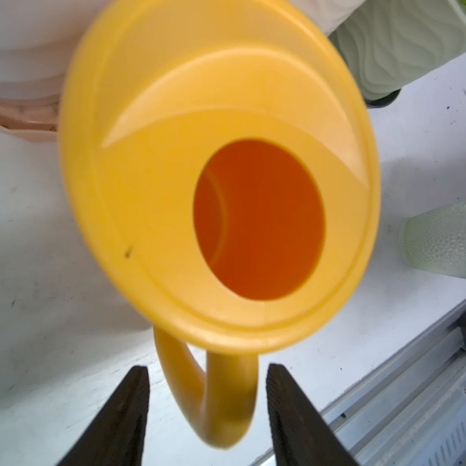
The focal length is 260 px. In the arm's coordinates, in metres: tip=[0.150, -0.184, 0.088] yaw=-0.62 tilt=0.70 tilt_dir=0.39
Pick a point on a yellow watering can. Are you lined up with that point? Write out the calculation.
Yellow watering can: pixel (164, 181)
Spot straight below the gripper: (210, 377)
Gap right in the picture ≈ -0.027 m
Gap up in the picture ≈ 0.055 m
Picture right, in the arm's axes = (cos(yaw), sin(yaw)) = (cos(-0.62), sin(-0.62)) = (0.814, -0.581)
Picture up, in the arm's axes = (-sin(yaw), cos(yaw)) = (0.581, 0.814)
Move = gap right × picture right + gap up × picture up = -0.027 × (0.814, -0.581) + 0.055 × (0.581, 0.814) = (0.010, 0.060) m
Goal = tip + move = (0.150, -0.184) + (0.010, 0.060) = (0.160, -0.124) m
Distance to move = √(0.010² + 0.060²) = 0.061 m
Lined up (within 0.02 m)? 0.061 ≥ 0.02, so no
